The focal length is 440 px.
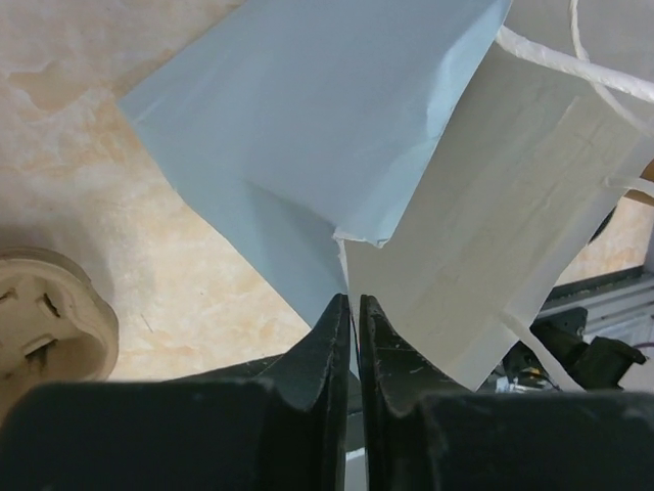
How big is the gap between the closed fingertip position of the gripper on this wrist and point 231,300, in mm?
273

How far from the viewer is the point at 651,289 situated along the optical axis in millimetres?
721

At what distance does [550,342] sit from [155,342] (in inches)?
19.22

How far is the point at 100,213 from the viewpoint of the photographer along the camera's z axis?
33.7 cm

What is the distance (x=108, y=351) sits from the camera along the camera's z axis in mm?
298

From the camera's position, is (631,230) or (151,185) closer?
(151,185)

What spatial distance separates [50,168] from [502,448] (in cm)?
35.8

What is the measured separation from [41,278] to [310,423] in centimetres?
31.6

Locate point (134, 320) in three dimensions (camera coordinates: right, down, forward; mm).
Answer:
(-158, 62, 372)

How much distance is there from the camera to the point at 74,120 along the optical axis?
0.31 meters

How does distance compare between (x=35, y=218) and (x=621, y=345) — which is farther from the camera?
(x=621, y=345)

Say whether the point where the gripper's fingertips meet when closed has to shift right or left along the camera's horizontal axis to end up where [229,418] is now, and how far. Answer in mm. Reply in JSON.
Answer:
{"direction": "left", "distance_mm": 17}

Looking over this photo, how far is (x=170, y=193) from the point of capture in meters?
0.35

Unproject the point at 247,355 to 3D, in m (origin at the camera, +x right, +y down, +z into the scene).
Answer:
(-0.075, 0.105, 0.427)

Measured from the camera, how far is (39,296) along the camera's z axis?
0.31 metres

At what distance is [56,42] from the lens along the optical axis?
0.30 m

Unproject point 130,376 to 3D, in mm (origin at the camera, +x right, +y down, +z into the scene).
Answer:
(-167, 112, 385)

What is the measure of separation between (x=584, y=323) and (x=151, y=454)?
0.75 metres

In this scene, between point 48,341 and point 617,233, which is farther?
point 617,233

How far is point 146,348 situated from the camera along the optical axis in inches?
15.08

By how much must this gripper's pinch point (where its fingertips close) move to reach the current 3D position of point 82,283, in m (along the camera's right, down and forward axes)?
(-0.164, 0.005, 0.139)

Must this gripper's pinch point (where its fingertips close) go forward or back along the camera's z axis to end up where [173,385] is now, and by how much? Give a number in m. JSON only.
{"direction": "back", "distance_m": 0.114}

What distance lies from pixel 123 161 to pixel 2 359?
0.16 m

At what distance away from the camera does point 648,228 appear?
2.184ft

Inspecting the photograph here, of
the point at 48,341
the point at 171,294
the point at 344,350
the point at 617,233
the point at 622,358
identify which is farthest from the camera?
the point at 617,233

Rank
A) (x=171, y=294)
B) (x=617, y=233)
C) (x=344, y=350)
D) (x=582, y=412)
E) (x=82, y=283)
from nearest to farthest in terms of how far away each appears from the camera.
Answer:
(x=582, y=412)
(x=344, y=350)
(x=82, y=283)
(x=171, y=294)
(x=617, y=233)

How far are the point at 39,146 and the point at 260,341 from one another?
23.7cm
